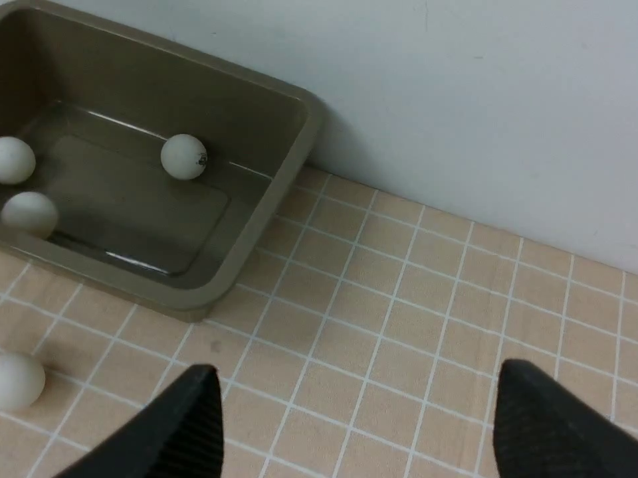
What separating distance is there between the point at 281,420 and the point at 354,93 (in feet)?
0.89

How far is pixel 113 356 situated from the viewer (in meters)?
0.46

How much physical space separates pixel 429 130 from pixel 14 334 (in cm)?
36.5

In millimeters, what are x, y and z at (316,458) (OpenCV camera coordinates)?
(-2, 157, 430)

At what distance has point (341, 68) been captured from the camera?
0.49 metres

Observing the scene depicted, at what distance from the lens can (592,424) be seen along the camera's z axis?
8.7 centimetres

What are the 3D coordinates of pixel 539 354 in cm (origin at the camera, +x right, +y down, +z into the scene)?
(18.3, 9.6, 49.2)

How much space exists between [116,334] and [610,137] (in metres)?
0.41

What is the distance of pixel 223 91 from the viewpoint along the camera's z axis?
530 mm

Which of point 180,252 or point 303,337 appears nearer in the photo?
point 303,337

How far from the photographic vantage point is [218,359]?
18.38 inches

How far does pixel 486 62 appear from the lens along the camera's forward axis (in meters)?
0.44

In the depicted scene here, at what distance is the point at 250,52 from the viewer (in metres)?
0.51

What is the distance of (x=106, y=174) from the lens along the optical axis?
55.6 cm

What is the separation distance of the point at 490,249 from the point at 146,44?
354mm

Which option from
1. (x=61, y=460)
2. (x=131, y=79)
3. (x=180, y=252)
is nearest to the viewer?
(x=61, y=460)

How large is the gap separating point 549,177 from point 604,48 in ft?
0.41

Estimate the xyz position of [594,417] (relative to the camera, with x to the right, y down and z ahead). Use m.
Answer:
(0.042, 0.027, 0.089)

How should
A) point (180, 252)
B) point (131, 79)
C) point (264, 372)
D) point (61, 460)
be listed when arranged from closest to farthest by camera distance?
1. point (61, 460)
2. point (264, 372)
3. point (180, 252)
4. point (131, 79)

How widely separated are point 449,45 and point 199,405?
40.0 centimetres

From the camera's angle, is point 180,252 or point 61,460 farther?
point 180,252

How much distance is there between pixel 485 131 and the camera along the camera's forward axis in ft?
1.61

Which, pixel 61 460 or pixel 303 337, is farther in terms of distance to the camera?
pixel 303 337
